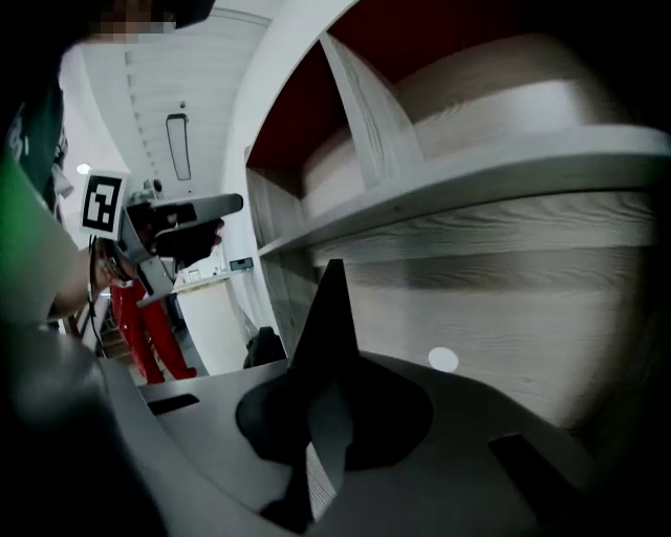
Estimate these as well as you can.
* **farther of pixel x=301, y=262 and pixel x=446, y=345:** Pixel x=301, y=262.
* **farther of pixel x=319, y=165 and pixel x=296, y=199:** Pixel x=296, y=199.
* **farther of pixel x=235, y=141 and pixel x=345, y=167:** Pixel x=235, y=141.
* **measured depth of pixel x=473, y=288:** 6 in.
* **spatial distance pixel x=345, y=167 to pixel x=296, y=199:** 7 in.
